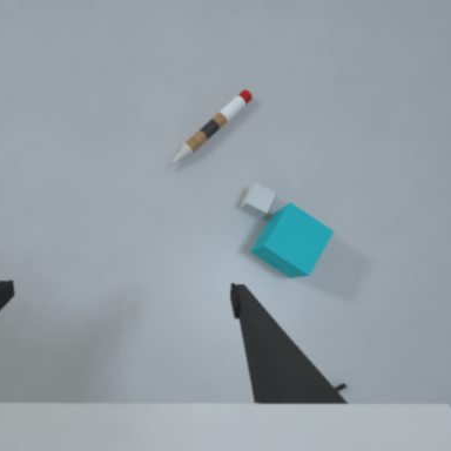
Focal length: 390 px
(1) Tell me the horizontal and vertical moves to align the end effector with the pen. Answer in a sentence.
Solution: To line the gripper up with the pen, it should move 4.5 cm right and 5.4 cm up.
(2) Report the distance the pen lies ahead of the fingertips along the gripper's heading. Answer in a sentence.
Solution: In the pointing direction, the distance still to close between the jaws and the pen is 19.0 cm.
(3) Going 20 cm along the direction the fingers point: short of the cube located at (293, 241) still?
Solution: No
(4) left/right + up/down from the gripper's centerline to pixel (47, 26)
Answer in a sentence.
Solution: The alignment correction needed for pixel (47, 26) in the gripper's own frame is 9.3 cm left and 13.4 cm up.
(5) What two moves in the plane perpendicular to the gripper's axis would put the TCP in line with pixel (448, 328)? Answer in a sentence.
Solution: To point right at pixel (448, 328), I need to shift 24.2 cm right and 11.0 cm down.
(6) Where does the cube located at (258, 200) sit, left or right, with respect to the gripper? Answer in a sentence.
Solution: With respect to the fingers, the cube located at (258, 200) is located on the right.
